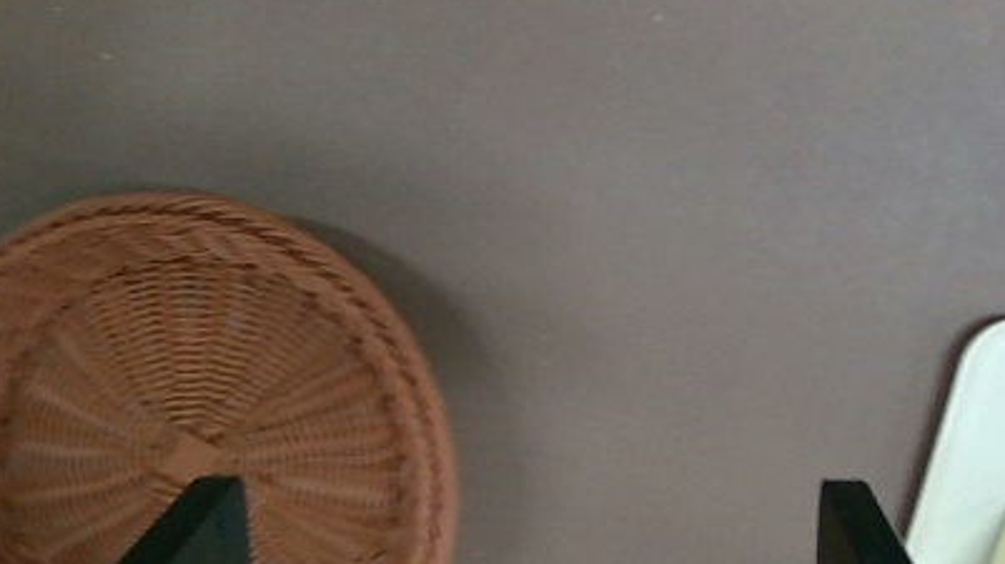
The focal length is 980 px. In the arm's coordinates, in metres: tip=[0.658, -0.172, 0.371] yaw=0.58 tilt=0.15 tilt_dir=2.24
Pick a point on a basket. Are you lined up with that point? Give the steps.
Basket: pixel (156, 442)
Spot straight below the gripper: (597, 266)
Error right in the image ≈ -0.239 m
Error up in the image ≈ -0.092 m
Image right, in the arm's axes = (cos(yaw), sin(yaw)) = (cos(0.58), sin(0.58)) = (0.836, 0.548)
Image up, in the arm's axes = (-sin(yaw), cos(yaw)) = (-0.548, 0.836)
Move = error right × image right + error up × image up = -0.239 × (0.836, 0.548) + (-0.092) × (-0.548, 0.836) = (-0.149, -0.208) m
New position = tip + move = (0.658, -0.172) + (-0.149, -0.208) = (0.509, -0.380) m
Length of the move = √((-0.149)² + (-0.208)²) = 0.256 m
Lined up (within 0.02 m)? 0.256 ≥ 0.02, so no
